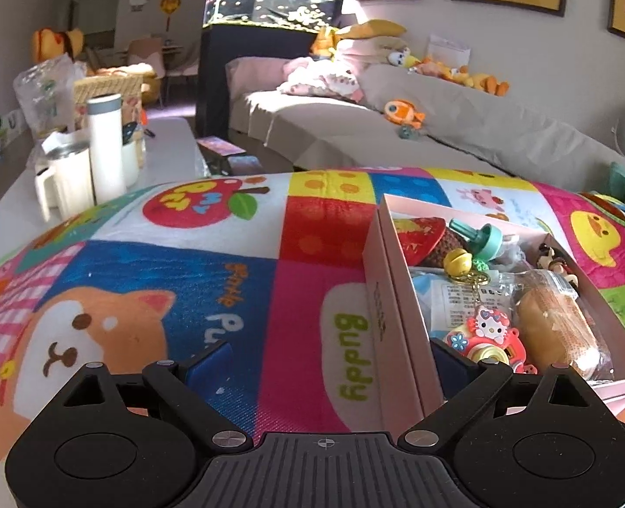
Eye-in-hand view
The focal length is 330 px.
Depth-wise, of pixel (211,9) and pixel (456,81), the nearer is pixel (456,81).
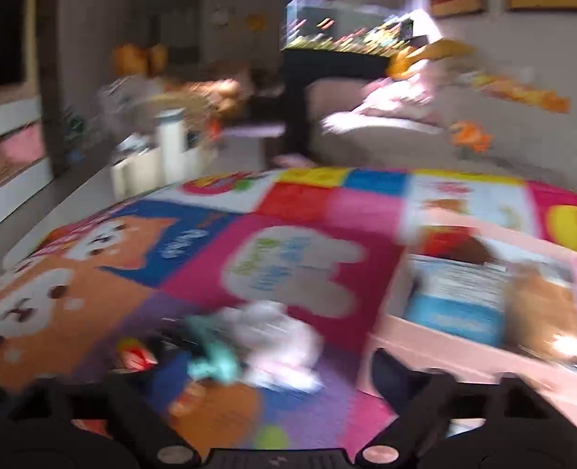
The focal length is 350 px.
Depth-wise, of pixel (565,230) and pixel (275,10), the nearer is pixel (565,230).
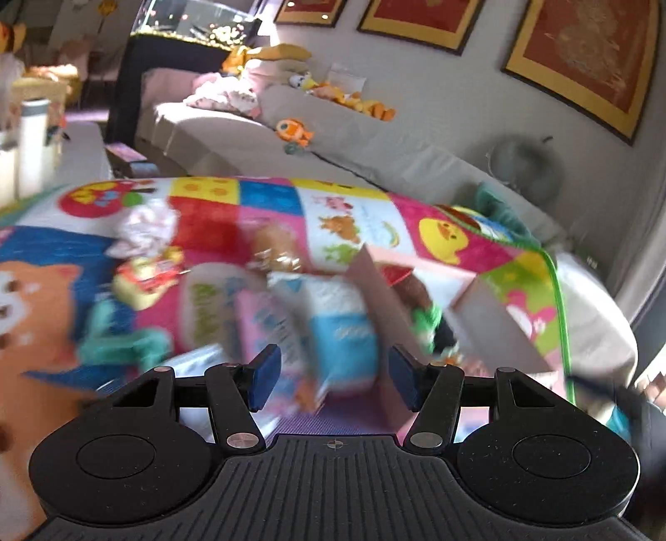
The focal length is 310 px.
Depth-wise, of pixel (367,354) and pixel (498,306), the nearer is pixel (367,354).
